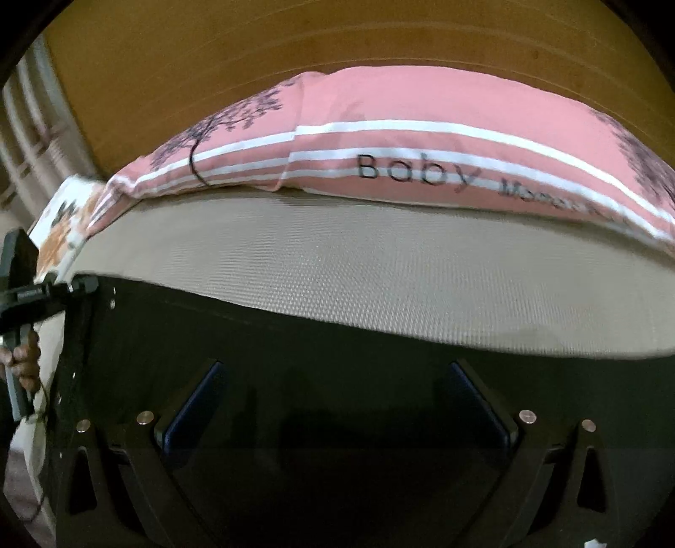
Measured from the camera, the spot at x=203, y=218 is 26.4 cm away.
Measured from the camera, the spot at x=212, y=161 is 20.7 cm away.
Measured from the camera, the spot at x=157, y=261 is 24.4 cm away.
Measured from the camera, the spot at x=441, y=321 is 15.2 cm away.
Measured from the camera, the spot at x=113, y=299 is 21.8 cm away.
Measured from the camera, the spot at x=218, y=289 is 20.1 cm away.
